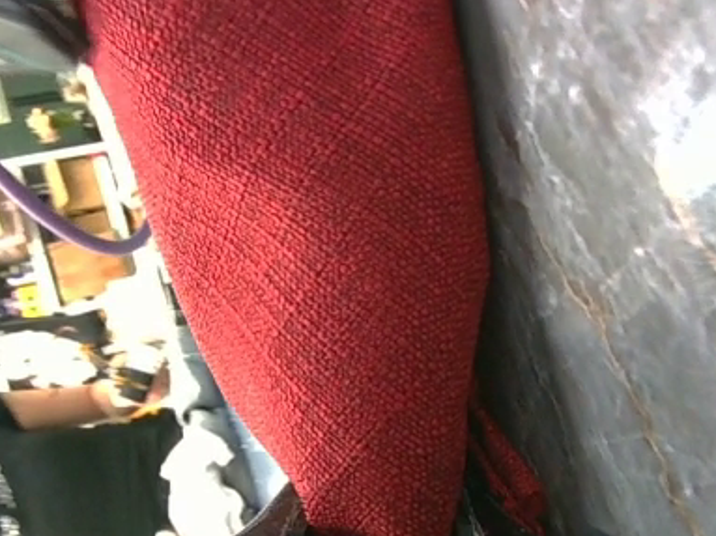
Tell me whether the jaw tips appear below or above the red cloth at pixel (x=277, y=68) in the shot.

In the shot, the jaw tips are below the red cloth at pixel (x=277, y=68).

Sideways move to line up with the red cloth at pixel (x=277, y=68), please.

It's 1.3cm to the left.

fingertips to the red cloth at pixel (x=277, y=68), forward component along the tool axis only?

1.1cm along the approach axis.

